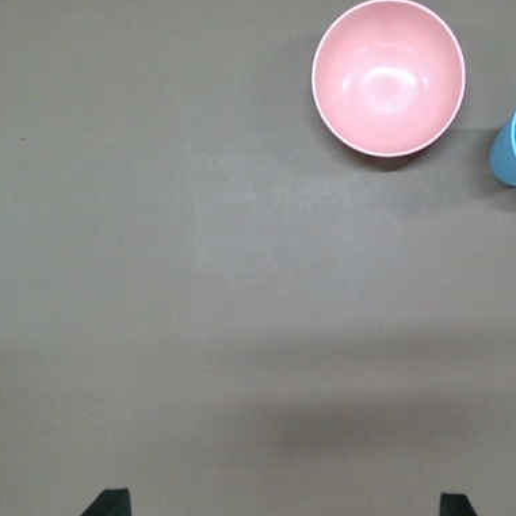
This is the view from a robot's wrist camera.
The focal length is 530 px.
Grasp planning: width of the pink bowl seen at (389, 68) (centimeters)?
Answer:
13.3 cm
